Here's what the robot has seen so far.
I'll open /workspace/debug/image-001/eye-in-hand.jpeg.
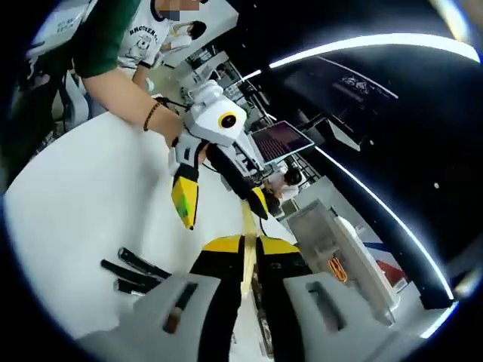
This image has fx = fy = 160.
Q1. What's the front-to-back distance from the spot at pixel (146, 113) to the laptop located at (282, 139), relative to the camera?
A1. 50.0 cm

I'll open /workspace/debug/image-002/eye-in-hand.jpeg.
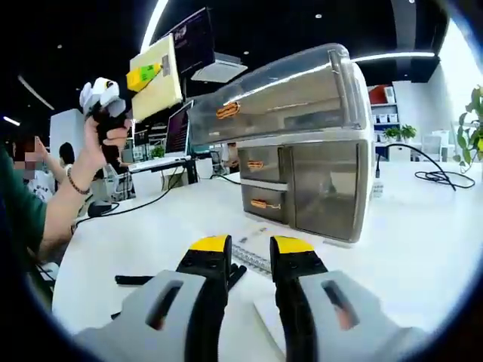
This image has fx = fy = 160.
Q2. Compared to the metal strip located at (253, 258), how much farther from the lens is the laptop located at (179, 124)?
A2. 53.3 cm

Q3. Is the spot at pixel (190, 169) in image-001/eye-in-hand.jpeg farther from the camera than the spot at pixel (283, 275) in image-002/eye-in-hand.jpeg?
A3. yes

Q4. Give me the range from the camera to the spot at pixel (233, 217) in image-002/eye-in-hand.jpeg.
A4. 31.2 cm

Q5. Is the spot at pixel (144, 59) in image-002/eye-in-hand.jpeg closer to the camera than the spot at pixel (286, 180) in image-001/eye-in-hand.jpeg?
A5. yes

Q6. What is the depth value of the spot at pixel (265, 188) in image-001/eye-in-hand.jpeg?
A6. 231.8 cm

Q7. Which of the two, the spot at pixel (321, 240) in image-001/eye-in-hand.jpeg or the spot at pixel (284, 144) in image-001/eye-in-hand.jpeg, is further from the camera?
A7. the spot at pixel (284, 144) in image-001/eye-in-hand.jpeg

